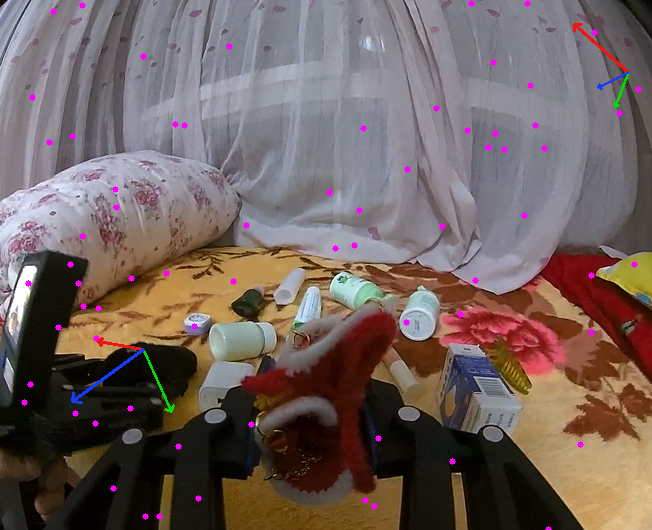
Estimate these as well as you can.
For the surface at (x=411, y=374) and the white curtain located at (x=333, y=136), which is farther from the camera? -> the white curtain located at (x=333, y=136)
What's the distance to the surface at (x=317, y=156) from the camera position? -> 0.643m
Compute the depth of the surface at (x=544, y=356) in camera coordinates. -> 0.275m
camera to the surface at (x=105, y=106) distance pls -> 0.676m
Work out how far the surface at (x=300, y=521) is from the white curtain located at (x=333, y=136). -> 0.677m
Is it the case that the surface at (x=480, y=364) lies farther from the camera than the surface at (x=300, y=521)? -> yes
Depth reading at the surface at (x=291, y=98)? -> 0.621m
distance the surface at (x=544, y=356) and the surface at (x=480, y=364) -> 0.205m
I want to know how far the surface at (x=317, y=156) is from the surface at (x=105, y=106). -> 0.847m
